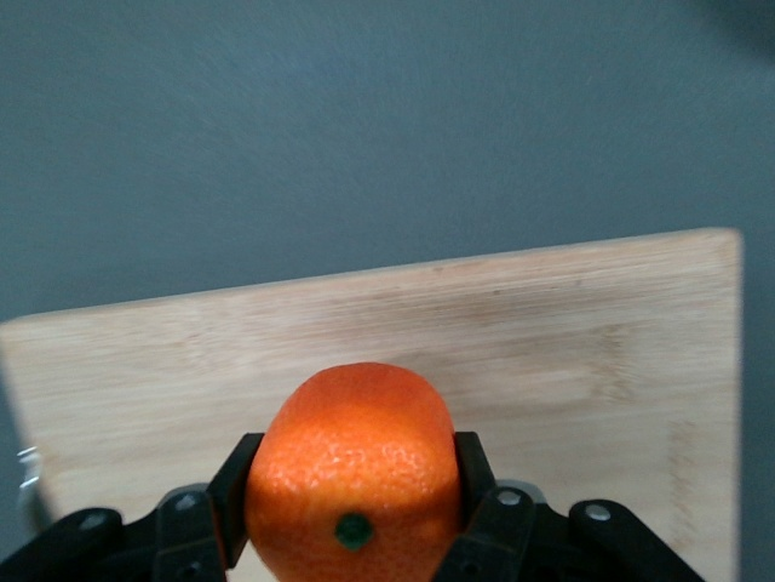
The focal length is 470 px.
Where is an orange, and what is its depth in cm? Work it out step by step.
Position in the image: (354, 490)
Endpoints: (250, 472), (457, 472)
Size in pixels = 457 - 250 = 207 px
Real size ≈ 5.8 cm
Distance from the camera = focal length * real size / size in pixels = 470 * 5.8 / 207 = 13.2 cm
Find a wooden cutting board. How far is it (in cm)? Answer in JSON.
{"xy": [587, 358], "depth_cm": 20.8}
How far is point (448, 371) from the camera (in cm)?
21.0
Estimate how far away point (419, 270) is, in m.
0.203
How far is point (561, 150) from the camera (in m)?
0.205
